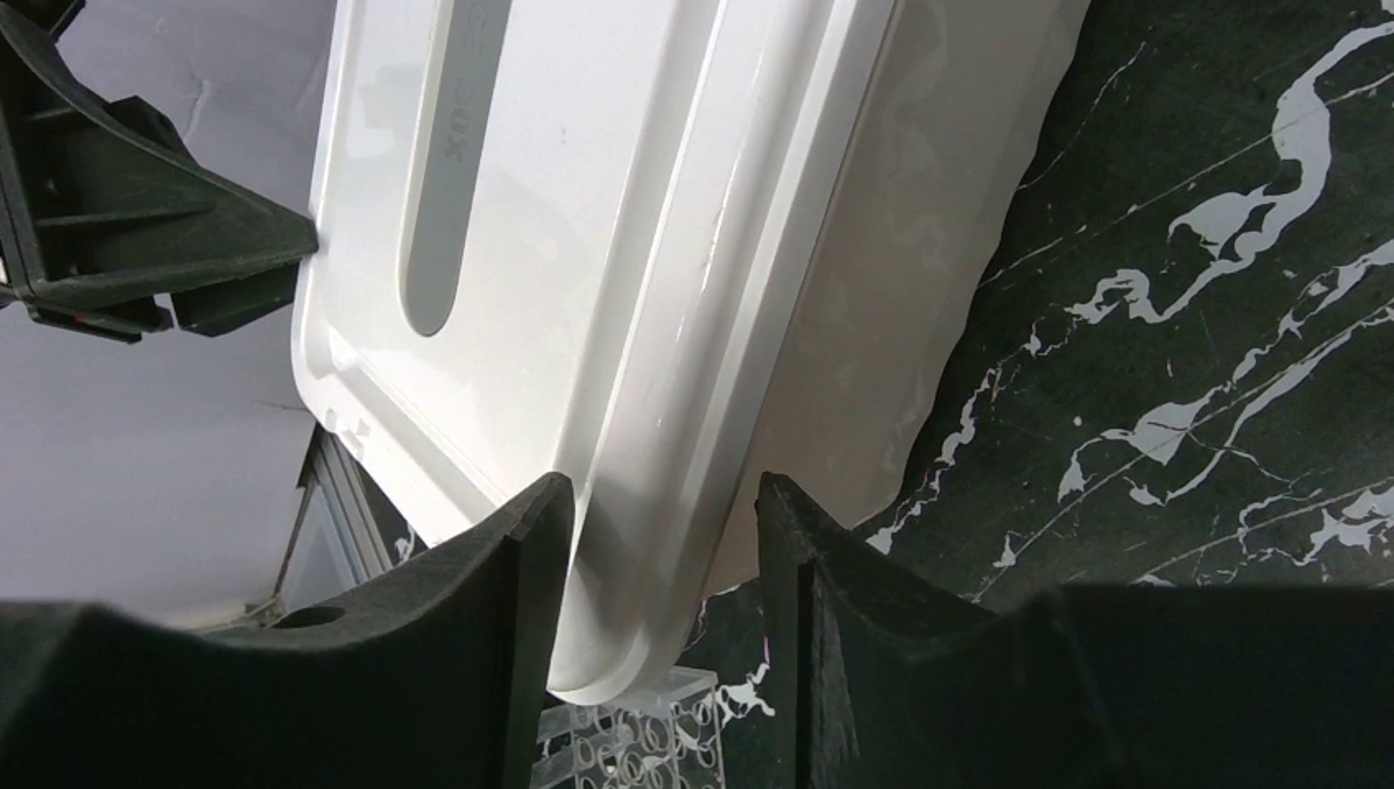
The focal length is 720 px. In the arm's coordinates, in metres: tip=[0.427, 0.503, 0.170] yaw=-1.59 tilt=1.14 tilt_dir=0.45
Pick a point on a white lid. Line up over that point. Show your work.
White lid: at (617, 253)
Spot straight below the gripper: (660, 486)
Offset right in the image ≈ 0.005 m (measured in the arm's xy plane; from this camera angle, the point appears left of the landing spot)
Offset up in the image ≈ 0.045 m
Image right, in the arm's axes = (cos(yaw), sin(yaw)) = (cos(-1.59), sin(-1.59)) = (-0.019, -1.000)
Image up, in the arm's axes = (-sin(yaw), cos(yaw)) = (1.000, -0.019)
Move = offset right · image right + offset up · image up = 0.005 · (-0.019, -1.000) + 0.045 · (1.000, -0.019) = (0.045, -0.006) m
Target = tip + move = (0.427, 0.503) + (0.045, -0.006) = (0.472, 0.497) m
Length of the move = √(0.045² + (-0.006)²) = 0.045 m
Already lined up (within 0.02 m)? 0.045 ≥ 0.02, so no
